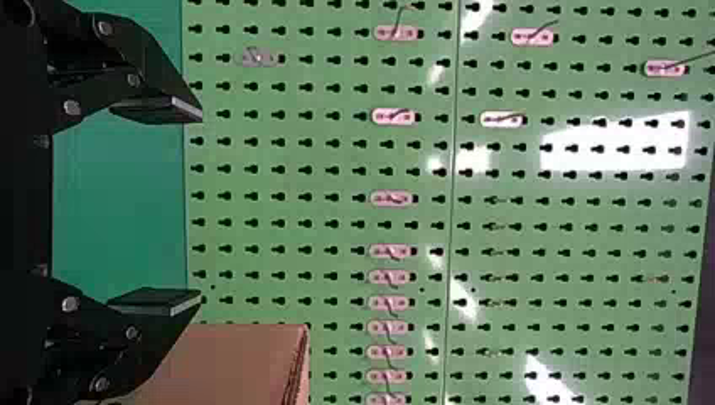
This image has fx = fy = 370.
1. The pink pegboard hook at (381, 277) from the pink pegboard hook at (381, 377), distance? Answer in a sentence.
The segment joining the pink pegboard hook at (381, 277) and the pink pegboard hook at (381, 377) has a length of 22.3 cm.
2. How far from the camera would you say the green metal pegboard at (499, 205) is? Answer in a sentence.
The distance from the camera to the green metal pegboard at (499, 205) is 76.0 cm.
